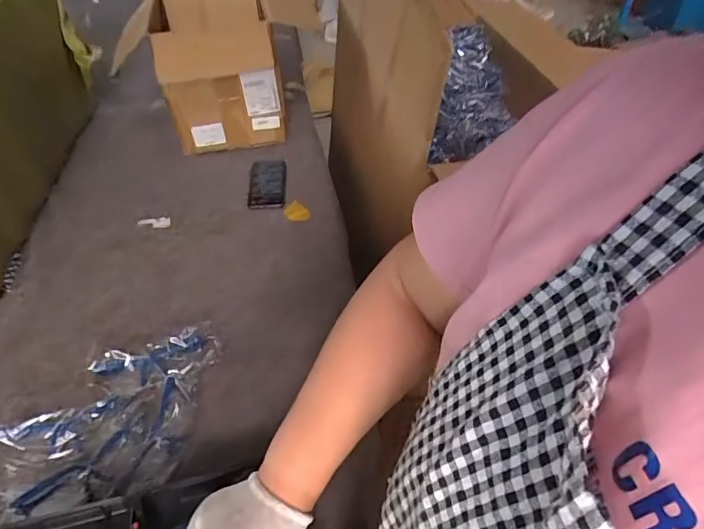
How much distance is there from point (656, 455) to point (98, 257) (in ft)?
3.103

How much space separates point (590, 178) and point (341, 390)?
0.281 m

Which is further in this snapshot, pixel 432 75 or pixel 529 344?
pixel 432 75

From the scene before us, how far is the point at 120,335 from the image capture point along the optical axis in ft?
2.565

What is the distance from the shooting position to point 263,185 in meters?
1.056

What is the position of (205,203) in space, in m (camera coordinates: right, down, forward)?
(-0.320, -0.133, 1.053)

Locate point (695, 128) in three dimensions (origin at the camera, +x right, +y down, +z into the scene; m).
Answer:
(0.136, -0.054, 0.190)

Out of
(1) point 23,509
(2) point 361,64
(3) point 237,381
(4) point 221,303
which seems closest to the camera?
(1) point 23,509

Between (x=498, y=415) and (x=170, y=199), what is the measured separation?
962 millimetres

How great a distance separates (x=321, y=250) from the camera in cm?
93.2

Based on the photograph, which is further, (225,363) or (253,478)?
(225,363)

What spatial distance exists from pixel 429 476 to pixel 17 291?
877mm

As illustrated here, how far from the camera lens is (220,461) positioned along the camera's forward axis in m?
0.627

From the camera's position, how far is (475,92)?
1066mm

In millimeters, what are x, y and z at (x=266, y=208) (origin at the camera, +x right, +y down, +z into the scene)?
(-178, -116, 1009)

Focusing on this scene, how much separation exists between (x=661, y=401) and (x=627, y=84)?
144mm

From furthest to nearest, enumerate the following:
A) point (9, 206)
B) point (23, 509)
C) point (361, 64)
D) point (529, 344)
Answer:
point (361, 64)
point (9, 206)
point (23, 509)
point (529, 344)

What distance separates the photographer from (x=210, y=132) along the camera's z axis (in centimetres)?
116.8

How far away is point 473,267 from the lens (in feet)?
1.079

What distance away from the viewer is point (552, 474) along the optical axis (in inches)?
7.64

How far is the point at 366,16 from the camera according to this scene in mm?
950

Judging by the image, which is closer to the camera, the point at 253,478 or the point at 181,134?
the point at 253,478

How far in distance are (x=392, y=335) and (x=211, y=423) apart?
0.347 metres
